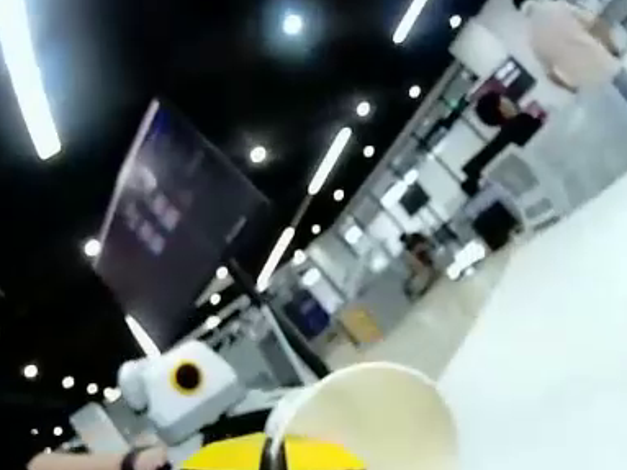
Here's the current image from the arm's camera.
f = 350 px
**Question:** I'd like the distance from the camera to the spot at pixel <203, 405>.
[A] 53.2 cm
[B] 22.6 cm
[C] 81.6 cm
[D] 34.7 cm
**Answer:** B

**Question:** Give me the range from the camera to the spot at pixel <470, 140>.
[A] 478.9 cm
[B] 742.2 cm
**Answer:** A

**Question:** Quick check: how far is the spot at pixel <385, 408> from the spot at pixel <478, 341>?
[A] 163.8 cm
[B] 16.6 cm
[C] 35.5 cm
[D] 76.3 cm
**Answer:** D

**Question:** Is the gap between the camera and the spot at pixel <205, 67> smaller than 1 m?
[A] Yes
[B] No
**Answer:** B

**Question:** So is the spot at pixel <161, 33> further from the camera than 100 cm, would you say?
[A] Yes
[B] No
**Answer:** A

